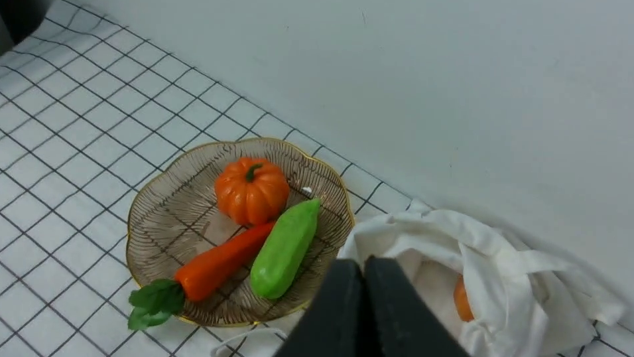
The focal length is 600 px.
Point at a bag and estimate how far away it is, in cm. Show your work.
Pixel: (535, 305)
Endpoints: (396, 213), (571, 348)
Size in pixels = √((571 - 396)² + (348 - 213)²) = 221 px
Physical size ≈ 21.0 cm
Depth = focal length × physical size / size in pixels = 600 × 21.0 / 221 = 57.0 cm
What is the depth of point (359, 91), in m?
0.678
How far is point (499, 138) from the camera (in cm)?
58.7
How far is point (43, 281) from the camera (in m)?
0.663
